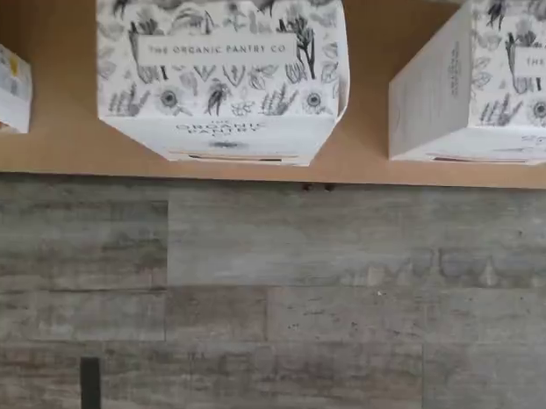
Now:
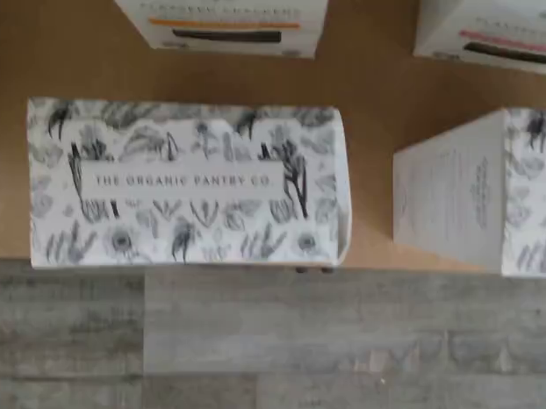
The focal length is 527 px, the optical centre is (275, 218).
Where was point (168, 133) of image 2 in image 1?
[206, 12]
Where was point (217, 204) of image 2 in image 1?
[244, 68]
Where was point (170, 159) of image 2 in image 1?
[207, 32]
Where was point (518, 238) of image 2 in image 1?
[481, 97]
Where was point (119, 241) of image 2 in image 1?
[167, 99]
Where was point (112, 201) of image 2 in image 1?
[162, 66]
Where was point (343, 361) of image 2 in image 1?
[344, 275]
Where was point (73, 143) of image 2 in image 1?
[132, 22]
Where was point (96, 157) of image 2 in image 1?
[150, 32]
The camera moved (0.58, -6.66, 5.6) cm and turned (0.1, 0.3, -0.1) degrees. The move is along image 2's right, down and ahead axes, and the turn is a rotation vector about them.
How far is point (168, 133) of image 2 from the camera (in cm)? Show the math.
Match in image 1: (206, 12)
Lens distortion: small
Without the rotation = (206, 12) rotated by (-0.1, -0.3, 0.1) degrees = (204, 13)
Shift in y = 13 − 133 = -120 px
Pixels from centre = 13 − 218 = -205 px
Depth = (focal length × move down − pixels from centre × move ahead) / shift = (527 × (-6.66) − (-205) × 5.6) / (-120) = (-3509.82 − (-1148)) / (-120) = -2361.82 / (-120) = 19.7 cm
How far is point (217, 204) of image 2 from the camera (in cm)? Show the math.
Match in image 1: (244, 68)
Lens distortion: small
Without the rotation = (244, 68) rotated by (-0.1, -0.3, 0.1) degrees = (242, 69)
Shift in y = 69 − 204 = -135 px
Pixels from centre = 69 − 218 = -149 px
Depth = (focal length × move down − pixels from centre × move ahead) / shift = (527 × (-6.66) − (-149) × 5.6) / (-135) = (-3509.82 − (-834.4)) / (-135) = -2675.42 / (-135) = 19.8 cm
